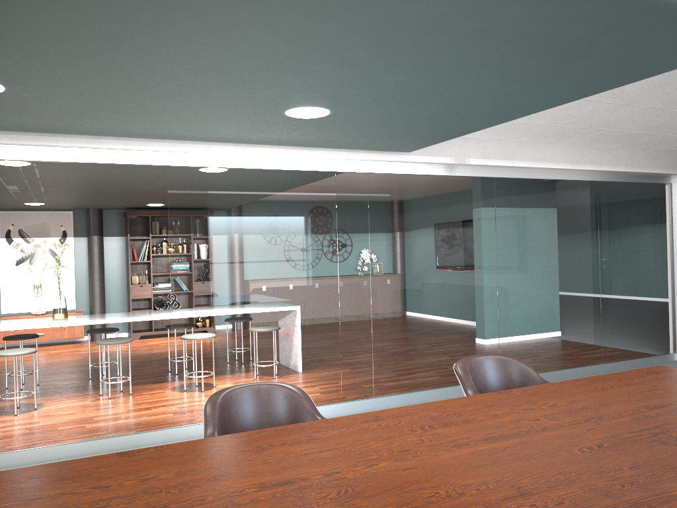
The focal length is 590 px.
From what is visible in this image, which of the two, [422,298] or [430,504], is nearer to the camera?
[430,504]

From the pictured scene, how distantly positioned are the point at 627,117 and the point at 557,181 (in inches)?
47.4

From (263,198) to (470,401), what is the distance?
2.58 m

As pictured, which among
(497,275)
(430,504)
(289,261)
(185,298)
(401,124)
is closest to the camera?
(430,504)

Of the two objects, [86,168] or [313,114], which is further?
[86,168]

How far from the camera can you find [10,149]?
3.58 metres

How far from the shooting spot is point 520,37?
7.14ft

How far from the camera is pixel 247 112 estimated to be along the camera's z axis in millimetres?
3211

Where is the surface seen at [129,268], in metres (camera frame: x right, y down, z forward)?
(-3.18, 0.23, 8.94)

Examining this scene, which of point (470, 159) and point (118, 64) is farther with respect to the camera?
point (470, 159)

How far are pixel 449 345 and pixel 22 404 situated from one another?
3.76 meters

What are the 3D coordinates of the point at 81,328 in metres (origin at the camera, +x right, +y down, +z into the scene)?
(-3.85, 1.11, 8.79)

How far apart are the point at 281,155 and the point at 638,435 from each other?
10.3 ft

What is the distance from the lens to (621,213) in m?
5.86

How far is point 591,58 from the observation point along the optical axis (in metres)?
2.45

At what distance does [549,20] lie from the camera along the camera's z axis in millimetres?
2019

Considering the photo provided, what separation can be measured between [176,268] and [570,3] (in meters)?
2.97

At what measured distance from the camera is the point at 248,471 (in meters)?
1.48

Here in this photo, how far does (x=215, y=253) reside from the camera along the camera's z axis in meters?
4.13

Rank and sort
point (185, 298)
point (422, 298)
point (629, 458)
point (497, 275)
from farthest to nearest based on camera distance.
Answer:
point (497, 275) → point (422, 298) → point (185, 298) → point (629, 458)

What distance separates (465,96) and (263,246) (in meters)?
1.90

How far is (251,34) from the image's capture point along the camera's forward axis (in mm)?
2073

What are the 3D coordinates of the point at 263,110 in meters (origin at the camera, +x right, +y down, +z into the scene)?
(-0.41, -0.78, 3.18)
